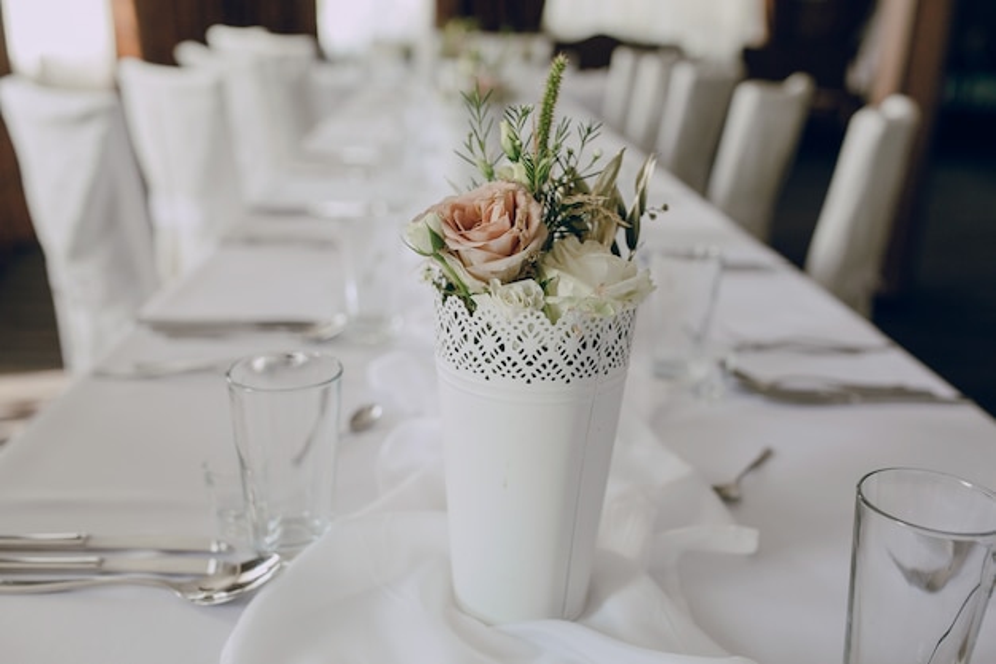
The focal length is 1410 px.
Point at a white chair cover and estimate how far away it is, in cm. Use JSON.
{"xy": [863, 201], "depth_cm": 179.2}
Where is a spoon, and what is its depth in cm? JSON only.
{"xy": [252, 327], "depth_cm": 124.4}
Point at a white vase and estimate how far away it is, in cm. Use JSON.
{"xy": [525, 454], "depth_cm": 78.3}
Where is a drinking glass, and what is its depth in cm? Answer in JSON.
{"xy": [287, 445], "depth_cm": 89.9}
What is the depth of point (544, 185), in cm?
77.7
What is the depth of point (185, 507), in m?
0.940
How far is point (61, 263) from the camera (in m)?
1.933
